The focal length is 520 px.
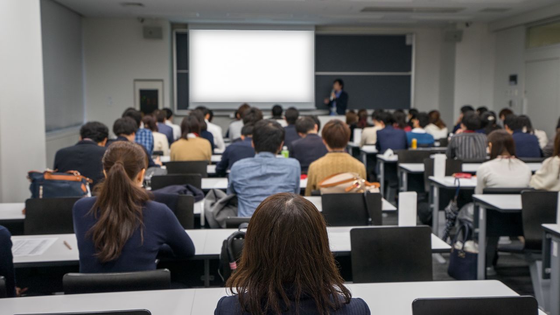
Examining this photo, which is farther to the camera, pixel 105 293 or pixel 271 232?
pixel 105 293

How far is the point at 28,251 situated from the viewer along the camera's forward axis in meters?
2.57

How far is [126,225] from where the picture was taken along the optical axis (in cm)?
220

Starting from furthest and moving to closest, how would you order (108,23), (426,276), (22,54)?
(108,23)
(22,54)
(426,276)

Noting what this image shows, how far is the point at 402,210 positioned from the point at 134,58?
9844 mm

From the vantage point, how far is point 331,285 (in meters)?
1.32

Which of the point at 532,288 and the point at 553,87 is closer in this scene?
the point at 532,288

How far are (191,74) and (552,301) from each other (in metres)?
9.85

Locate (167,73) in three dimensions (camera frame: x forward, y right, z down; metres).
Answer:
(11.58, -2.50, -1.87)

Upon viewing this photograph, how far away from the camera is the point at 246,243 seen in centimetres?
132

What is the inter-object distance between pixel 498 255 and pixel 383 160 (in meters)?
2.12

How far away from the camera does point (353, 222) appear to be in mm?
3170

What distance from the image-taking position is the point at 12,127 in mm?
4734

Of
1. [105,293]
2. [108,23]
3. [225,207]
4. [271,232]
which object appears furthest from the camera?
[108,23]

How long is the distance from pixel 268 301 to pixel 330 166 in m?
2.62

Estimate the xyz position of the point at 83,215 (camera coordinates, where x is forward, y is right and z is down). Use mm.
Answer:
(2213, -836, 247)

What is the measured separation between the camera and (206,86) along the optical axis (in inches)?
465

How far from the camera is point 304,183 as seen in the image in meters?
4.36

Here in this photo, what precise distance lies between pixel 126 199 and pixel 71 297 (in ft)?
1.48

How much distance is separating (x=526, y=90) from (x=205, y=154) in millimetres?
7753

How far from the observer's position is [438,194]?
4.88m

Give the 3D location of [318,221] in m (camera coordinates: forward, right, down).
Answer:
(1.30, 0.10, 0.16)

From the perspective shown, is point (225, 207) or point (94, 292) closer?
point (94, 292)
